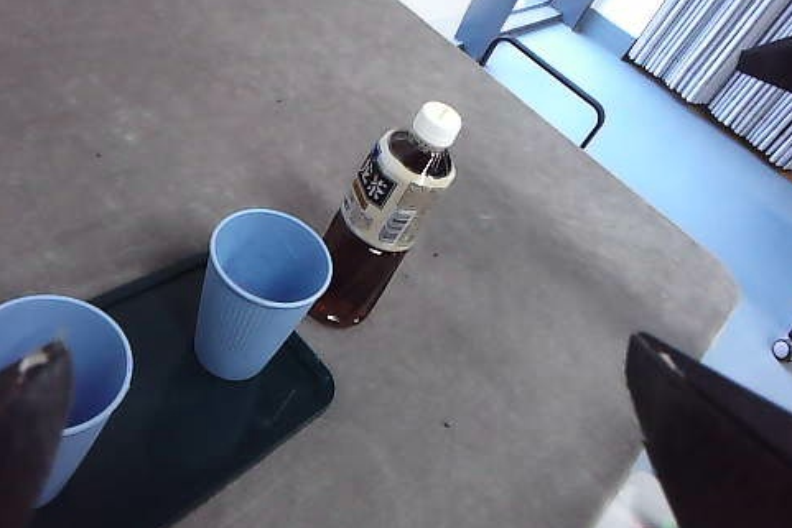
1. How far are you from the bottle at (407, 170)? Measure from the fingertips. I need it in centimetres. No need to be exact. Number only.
41
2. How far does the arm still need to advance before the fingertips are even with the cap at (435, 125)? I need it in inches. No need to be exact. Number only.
16
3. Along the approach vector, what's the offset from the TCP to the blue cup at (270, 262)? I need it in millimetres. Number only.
390
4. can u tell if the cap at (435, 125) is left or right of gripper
right
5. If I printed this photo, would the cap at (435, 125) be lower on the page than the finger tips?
no
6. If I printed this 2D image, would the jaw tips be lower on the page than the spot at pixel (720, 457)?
no
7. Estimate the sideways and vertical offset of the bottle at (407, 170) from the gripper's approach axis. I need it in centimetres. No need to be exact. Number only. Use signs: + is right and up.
[4, -11]
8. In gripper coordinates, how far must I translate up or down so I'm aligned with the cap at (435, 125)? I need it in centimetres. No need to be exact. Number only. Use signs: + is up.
-8
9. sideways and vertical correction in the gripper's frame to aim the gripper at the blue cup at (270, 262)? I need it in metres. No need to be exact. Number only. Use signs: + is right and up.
[-0.06, -0.18]
